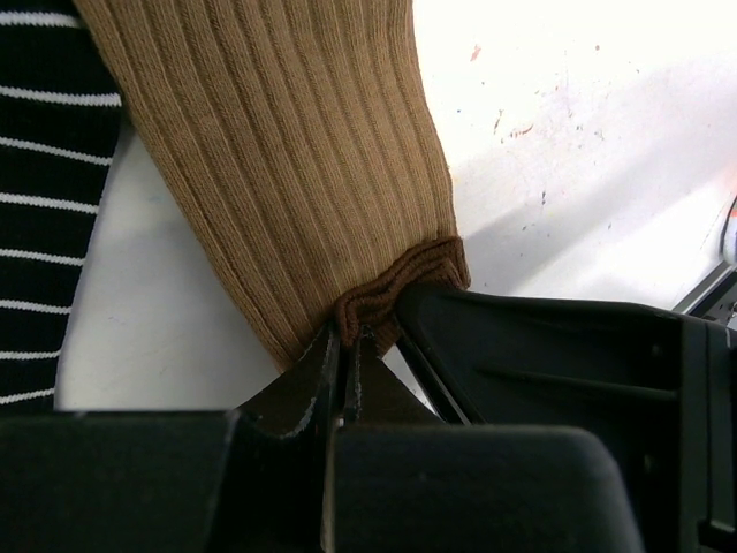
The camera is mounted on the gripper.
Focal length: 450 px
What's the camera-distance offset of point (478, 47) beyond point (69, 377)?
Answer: 0.04 m.
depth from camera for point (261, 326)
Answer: 0.13 m.
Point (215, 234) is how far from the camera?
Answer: 0.11 m.
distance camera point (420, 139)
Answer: 0.14 m.
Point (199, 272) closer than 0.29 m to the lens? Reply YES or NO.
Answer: YES.
